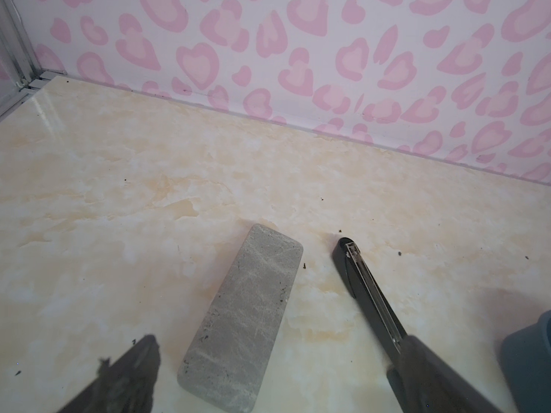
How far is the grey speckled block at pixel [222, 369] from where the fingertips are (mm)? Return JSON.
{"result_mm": 136}
